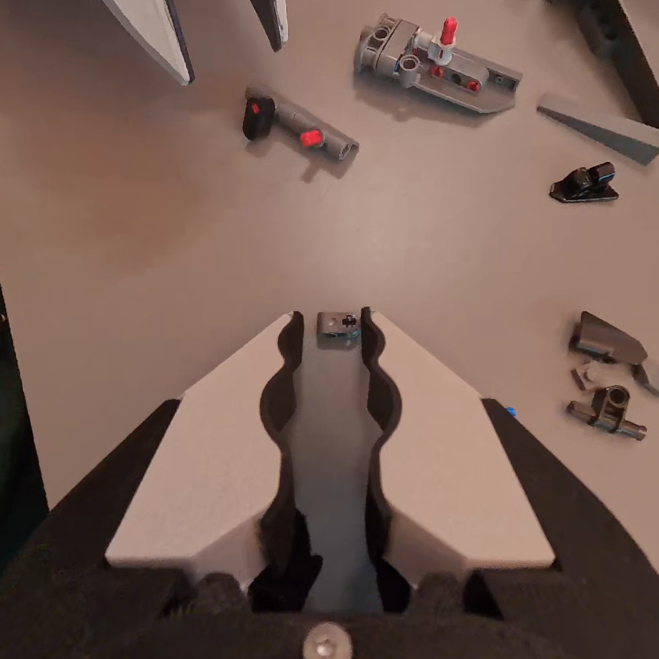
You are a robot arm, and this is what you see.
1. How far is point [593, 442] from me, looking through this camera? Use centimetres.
14.0 centimeters.
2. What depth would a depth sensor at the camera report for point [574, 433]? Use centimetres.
14.2 centimeters.
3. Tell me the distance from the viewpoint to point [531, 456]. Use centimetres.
7.9 centimeters.
